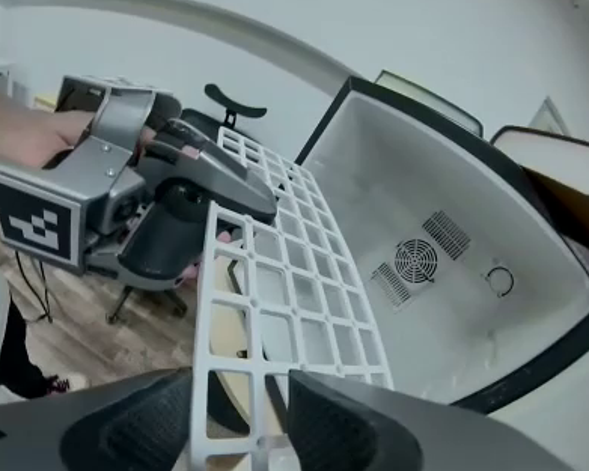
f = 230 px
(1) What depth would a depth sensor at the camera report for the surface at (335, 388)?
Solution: About 3.2 inches.
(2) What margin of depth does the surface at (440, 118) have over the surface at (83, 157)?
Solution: 6.1 inches farther.
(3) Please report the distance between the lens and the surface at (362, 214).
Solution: That's 20.2 inches.
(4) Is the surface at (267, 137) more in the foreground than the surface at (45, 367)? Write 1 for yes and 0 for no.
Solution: 0
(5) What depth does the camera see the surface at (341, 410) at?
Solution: Close to 2.6 inches.
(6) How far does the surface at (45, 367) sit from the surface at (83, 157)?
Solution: It's about 42.8 inches.
